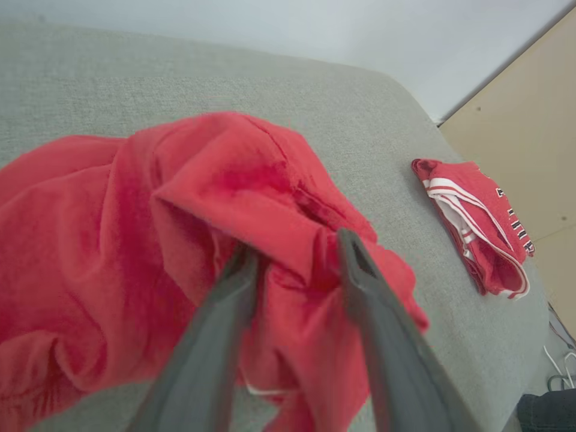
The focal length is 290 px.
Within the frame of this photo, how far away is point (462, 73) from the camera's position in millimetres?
853

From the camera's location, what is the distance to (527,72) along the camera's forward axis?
2.725ft

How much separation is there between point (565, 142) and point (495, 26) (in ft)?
1.230

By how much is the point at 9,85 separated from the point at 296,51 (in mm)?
483

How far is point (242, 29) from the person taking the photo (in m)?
0.481

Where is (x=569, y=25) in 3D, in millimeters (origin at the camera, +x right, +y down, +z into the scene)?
(728, -494, 707)

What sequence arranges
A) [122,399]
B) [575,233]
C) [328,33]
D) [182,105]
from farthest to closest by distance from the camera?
1. [575,233]
2. [328,33]
3. [182,105]
4. [122,399]

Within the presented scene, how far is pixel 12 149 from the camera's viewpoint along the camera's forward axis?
0.518 ft

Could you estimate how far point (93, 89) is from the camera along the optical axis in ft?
0.694

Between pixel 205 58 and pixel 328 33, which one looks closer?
pixel 205 58

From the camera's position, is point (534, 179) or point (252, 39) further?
point (534, 179)

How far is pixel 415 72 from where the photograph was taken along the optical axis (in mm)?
759

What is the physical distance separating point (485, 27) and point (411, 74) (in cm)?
20.6

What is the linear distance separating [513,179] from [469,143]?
0.183m

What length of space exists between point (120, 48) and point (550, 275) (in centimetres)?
120.9

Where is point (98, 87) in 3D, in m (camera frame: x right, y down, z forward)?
(-0.141, -0.096, 0.215)

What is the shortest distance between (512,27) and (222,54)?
856 mm

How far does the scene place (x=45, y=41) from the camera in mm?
219

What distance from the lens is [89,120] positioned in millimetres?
194

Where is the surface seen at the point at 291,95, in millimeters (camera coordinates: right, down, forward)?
(5, -141, 340)

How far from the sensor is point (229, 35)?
1.576 feet

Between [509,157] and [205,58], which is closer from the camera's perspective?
[205,58]

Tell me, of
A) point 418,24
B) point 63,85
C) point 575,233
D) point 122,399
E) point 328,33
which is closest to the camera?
point 122,399
